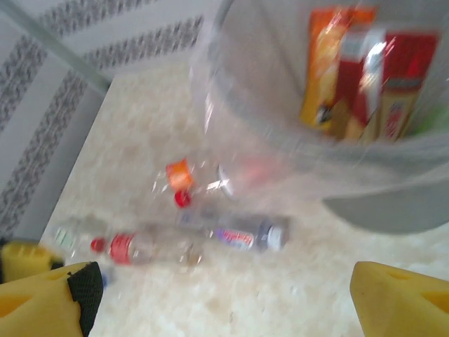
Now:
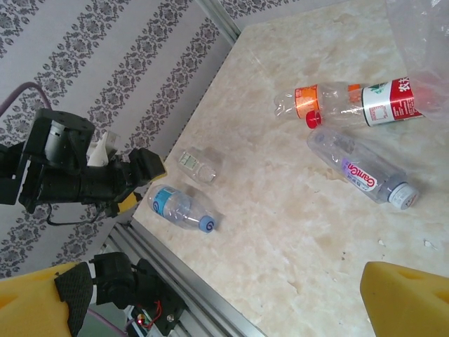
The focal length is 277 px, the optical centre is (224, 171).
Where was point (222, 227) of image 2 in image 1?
[114, 306]
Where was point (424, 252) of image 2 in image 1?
[292, 300]
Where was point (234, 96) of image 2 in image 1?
[111, 154]
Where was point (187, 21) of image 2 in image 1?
[45, 77]
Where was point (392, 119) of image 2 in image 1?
hidden
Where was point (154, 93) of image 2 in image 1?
[15, 161]
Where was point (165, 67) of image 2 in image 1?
[26, 130]
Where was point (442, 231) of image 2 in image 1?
[302, 276]
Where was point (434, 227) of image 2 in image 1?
[297, 274]
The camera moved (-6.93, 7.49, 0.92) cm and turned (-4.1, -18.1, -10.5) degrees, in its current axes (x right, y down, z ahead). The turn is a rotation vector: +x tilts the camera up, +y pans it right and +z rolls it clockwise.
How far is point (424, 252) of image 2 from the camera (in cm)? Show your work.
Same point in image 1: (292, 300)
Lens distortion: small
Corrected for the turn = (292, 300) rotated by (4.1, 18.1, 10.5) degrees = (364, 310)
Parallax in x = 364 − 424 = -60 px
Pixels from centre = 364 − 224 = 140 px
Depth = (focal length × move right − pixels from centre × move ahead) / parallax = (277 × (-6.93) − 140 × 0.92) / (-60) = (-1919.61 − 128.8) / (-60) = -2048.41 / (-60) = 34.1 cm
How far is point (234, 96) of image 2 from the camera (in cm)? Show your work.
Same point in image 1: (111, 154)
Lens distortion: small
Corrected for the turn = (111, 154) rotated by (4.1, 18.1, 10.5) degrees = (210, 124)
Parallax in y = 124 − 96 = 28 px
Pixels from centre = 124 − 171 = -47 px
Depth = (focal length × move down − pixels from centre × move ahead) / parallax = (277 × 7.49 − (-47) × 0.92) / 28 = (2074.73 − (-43.24)) / 28 = 2117.97 / 28 = 75.6 cm
